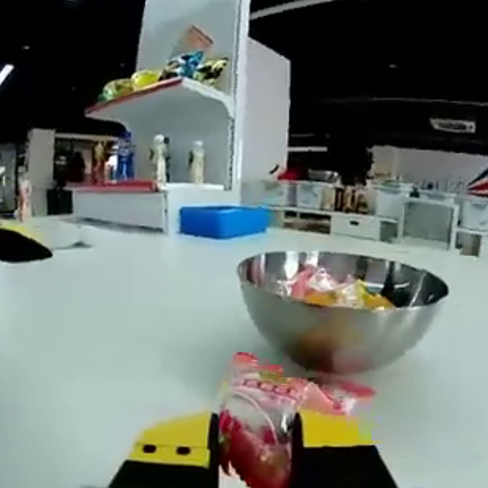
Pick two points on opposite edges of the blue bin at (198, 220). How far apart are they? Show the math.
Real size ≈ 32.2 cm
Edge pixels: (180, 221), (269, 221)
Apparent size = 269 − 180 = 89 px
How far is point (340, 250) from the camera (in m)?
0.93
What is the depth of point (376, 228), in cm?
237.9
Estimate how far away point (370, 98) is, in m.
4.65
